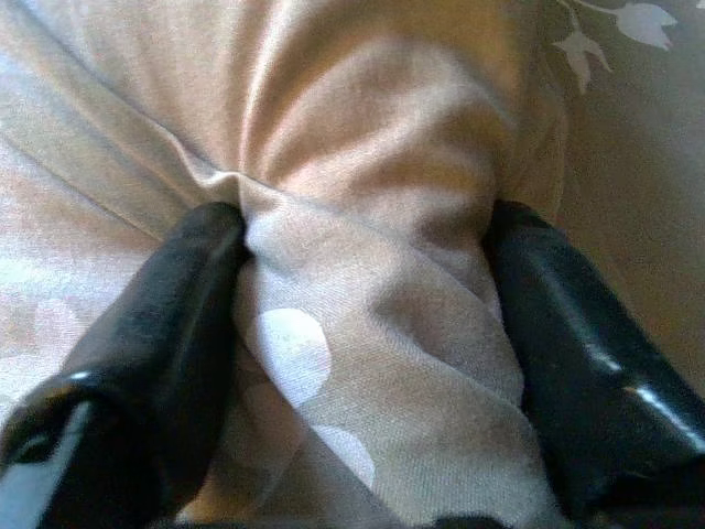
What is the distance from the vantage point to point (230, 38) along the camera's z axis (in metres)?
0.08

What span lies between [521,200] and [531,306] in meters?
0.04

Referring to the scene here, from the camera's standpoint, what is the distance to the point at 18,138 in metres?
0.09

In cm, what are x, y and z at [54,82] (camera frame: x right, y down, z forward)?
(-5.7, -3.5, 8.6)

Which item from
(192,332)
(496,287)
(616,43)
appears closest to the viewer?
(192,332)

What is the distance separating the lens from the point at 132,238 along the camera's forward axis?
0.287ft

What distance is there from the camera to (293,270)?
7.5 centimetres

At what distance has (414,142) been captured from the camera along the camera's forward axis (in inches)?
2.84

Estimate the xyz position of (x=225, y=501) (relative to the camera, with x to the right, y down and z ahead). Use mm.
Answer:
(-21, 39, 73)

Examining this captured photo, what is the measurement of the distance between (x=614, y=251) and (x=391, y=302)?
98 millimetres

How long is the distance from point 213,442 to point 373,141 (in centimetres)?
5.6

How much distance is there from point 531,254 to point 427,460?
0.04 metres

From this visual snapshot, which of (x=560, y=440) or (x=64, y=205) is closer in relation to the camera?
(x=560, y=440)

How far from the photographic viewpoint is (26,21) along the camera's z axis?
8.6 cm

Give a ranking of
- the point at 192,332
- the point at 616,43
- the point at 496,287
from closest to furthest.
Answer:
the point at 192,332 → the point at 496,287 → the point at 616,43

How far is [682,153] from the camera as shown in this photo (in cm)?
14.6

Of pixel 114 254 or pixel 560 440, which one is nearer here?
pixel 560 440

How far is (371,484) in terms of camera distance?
2.52 inches

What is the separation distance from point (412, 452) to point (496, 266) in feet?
0.13

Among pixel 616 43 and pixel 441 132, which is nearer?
pixel 441 132

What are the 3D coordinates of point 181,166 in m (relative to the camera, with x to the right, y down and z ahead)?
(-0.033, -0.019, 0.087)

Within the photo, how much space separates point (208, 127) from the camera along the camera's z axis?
0.08 meters

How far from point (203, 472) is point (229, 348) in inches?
0.77
